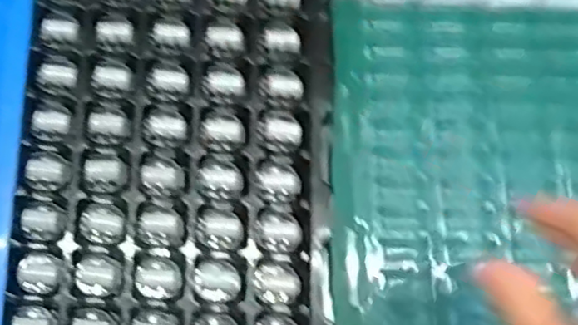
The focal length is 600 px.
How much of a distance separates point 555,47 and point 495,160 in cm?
9.8

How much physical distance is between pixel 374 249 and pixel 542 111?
15.4 centimetres

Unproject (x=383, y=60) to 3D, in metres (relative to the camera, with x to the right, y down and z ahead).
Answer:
(0.062, -0.071, 0.445)

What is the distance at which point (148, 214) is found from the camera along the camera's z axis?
37.3 centimetres

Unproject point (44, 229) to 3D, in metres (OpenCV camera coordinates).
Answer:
(-0.154, 0.042, 0.358)

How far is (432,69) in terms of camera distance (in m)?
0.45

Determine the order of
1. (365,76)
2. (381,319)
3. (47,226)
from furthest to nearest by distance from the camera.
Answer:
(365,76) > (381,319) > (47,226)

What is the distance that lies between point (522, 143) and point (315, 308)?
18.7 centimetres

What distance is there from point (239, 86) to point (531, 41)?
0.21 m

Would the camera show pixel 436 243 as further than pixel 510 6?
No

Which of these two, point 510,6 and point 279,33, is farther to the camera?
point 510,6

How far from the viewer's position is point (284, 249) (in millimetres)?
391

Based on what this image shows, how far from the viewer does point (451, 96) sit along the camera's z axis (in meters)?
0.45

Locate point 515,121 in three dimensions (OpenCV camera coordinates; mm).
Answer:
(148, -27, 450)

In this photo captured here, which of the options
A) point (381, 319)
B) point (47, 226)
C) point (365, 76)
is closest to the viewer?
point (47, 226)

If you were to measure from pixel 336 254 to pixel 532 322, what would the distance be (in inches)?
5.32

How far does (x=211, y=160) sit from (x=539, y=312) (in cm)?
20.0

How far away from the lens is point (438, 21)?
46.0cm

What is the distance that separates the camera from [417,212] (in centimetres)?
41.7

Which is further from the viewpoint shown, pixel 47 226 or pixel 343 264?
pixel 343 264

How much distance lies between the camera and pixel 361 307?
0.40 meters

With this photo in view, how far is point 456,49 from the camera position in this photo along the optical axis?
45.7 centimetres

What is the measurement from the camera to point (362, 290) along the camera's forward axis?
1.313 ft
